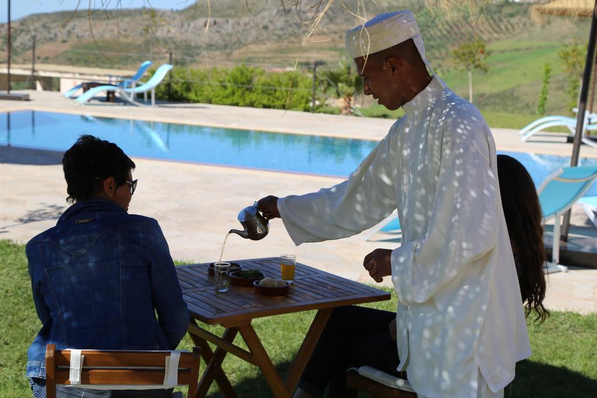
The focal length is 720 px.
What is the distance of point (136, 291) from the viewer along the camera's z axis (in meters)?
2.15

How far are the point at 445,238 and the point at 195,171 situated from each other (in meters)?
7.58

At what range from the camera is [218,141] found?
45.8 feet

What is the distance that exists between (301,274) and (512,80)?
38729 mm

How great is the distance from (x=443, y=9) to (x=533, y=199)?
2.60ft

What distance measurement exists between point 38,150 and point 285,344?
778 centimetres

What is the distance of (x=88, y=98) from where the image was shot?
17.4m

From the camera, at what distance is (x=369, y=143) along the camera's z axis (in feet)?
45.6

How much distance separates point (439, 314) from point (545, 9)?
31.3 feet

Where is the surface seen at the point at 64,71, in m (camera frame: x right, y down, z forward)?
(-8.49, -4.63, 25.95)

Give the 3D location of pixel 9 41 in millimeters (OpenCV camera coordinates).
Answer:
(-6780, -3700, 16766)

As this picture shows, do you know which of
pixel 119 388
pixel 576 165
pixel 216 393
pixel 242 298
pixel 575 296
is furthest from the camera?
pixel 576 165

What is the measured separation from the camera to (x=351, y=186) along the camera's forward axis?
2742mm

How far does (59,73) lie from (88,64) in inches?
1068

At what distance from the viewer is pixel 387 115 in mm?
19391

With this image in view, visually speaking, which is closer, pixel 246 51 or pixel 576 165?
pixel 576 165

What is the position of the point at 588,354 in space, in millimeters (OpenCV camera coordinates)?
(1585, 848, 3912)

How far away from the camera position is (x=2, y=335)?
12.6 feet

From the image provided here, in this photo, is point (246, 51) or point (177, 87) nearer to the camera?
point (177, 87)

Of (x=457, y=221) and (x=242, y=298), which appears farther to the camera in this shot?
(x=242, y=298)

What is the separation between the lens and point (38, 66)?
27.7 metres

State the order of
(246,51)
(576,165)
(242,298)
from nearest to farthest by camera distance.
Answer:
(242,298), (576,165), (246,51)

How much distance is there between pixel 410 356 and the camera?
2.25m
